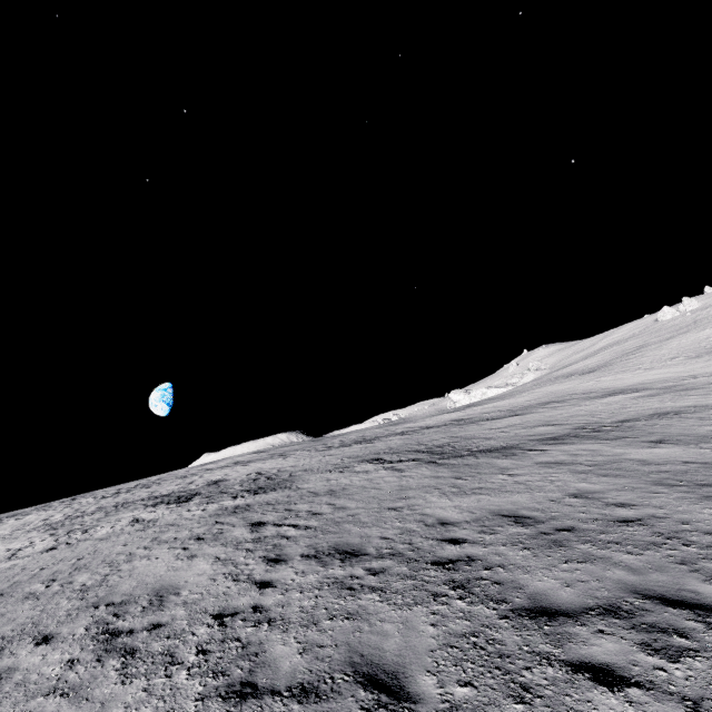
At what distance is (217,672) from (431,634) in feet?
9.84

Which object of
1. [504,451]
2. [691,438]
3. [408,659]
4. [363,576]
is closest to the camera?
[408,659]

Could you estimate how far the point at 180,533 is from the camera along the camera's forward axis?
12.8 metres

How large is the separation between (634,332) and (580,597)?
91450 mm

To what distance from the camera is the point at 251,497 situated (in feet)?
55.9

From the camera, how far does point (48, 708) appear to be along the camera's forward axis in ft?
15.9

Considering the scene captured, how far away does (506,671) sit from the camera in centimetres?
409

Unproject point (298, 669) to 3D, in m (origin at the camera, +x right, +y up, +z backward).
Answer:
(-0.75, -4.12, -4.69)

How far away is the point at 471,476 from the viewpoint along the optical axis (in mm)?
13352

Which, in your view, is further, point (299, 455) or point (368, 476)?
point (299, 455)

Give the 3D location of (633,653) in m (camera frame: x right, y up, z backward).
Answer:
(3.16, -3.39, -4.05)

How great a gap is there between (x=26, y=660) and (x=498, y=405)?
4255cm

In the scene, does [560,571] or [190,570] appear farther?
[190,570]

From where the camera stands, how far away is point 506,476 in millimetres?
12508

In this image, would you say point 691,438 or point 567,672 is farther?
point 691,438

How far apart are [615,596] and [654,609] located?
1.50 feet

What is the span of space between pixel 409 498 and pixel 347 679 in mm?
7685

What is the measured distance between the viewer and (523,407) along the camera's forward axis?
34.3 m

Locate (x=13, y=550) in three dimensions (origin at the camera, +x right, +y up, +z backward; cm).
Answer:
(-1793, -1017, -1866)

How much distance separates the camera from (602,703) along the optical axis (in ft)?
11.5

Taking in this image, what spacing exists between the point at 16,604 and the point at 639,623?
1347 centimetres

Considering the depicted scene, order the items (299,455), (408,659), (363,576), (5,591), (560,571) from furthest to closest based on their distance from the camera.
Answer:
(299,455), (5,591), (363,576), (560,571), (408,659)

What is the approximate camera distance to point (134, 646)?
234 inches
